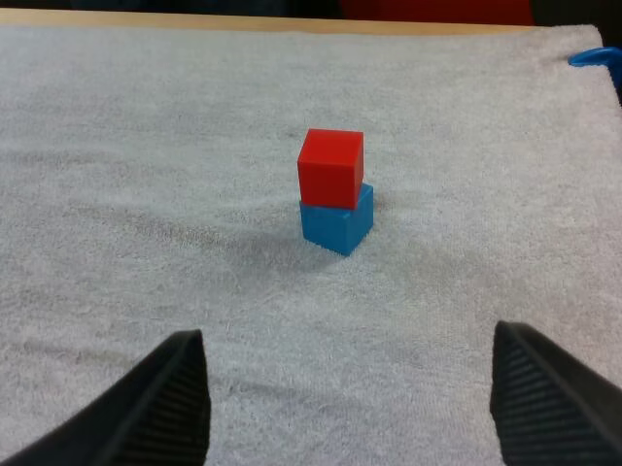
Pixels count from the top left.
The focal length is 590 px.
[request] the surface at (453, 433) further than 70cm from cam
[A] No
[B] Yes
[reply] [A] No
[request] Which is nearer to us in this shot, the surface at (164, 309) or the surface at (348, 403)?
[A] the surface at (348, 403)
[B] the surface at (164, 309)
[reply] [A] the surface at (348, 403)
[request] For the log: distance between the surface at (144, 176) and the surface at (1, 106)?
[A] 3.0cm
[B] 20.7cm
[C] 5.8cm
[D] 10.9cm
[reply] [B] 20.7cm
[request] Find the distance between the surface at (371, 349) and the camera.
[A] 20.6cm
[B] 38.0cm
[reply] [B] 38.0cm
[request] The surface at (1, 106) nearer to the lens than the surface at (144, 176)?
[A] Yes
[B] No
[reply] [B] No
